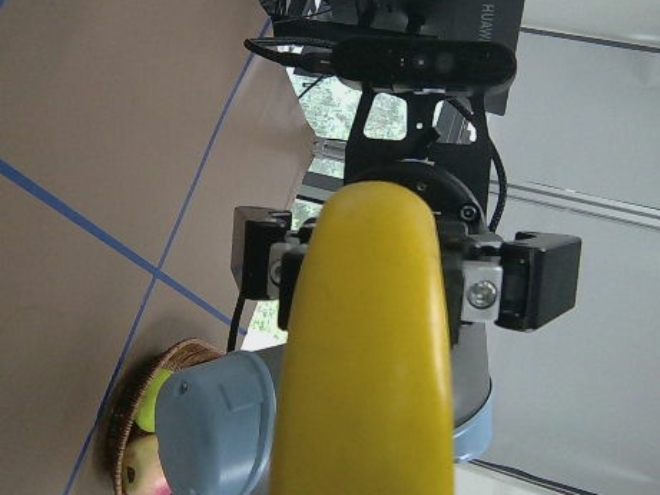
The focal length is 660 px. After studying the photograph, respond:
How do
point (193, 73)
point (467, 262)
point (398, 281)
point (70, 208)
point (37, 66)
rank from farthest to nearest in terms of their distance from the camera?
point (193, 73) > point (70, 208) > point (37, 66) > point (467, 262) > point (398, 281)

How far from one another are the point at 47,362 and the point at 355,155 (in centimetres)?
47.0

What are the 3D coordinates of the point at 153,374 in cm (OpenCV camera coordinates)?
(-21.5, 15.5, 81.9)

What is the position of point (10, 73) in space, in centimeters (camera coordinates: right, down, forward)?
(-25.7, -14.0, 52.4)

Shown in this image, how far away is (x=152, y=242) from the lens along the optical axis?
2.652 ft

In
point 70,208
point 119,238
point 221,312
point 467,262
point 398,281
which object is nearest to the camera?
point 398,281

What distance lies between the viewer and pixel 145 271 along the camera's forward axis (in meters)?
0.81

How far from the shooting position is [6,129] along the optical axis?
0.54m

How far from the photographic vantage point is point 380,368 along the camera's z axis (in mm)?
131

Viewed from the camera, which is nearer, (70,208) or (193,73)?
(70,208)

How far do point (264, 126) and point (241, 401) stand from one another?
0.75 m

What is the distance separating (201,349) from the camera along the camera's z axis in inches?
37.25

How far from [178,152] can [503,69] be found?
1.887 ft

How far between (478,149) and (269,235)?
0.504ft

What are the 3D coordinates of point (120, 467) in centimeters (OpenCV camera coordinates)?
(-24.9, 26.2, 80.4)

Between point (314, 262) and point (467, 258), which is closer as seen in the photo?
point (314, 262)

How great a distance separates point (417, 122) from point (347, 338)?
0.23 meters

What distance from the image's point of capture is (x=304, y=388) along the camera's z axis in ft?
0.44

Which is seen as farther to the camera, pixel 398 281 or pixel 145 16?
pixel 145 16

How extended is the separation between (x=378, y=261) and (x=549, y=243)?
0.10 metres

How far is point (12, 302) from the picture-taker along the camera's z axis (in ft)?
1.97

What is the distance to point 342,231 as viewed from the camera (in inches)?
6.04

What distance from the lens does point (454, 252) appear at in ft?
0.70
